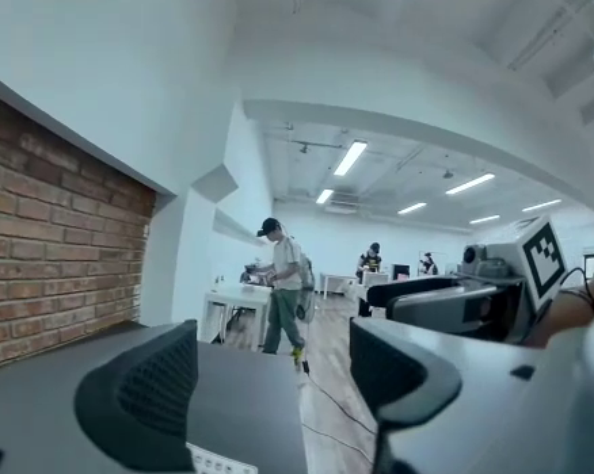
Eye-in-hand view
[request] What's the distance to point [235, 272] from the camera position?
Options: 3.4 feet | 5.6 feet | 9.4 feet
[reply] 9.4 feet
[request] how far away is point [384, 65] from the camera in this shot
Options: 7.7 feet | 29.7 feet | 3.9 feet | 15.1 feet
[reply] 3.9 feet
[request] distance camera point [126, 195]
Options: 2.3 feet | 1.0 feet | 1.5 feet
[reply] 2.3 feet
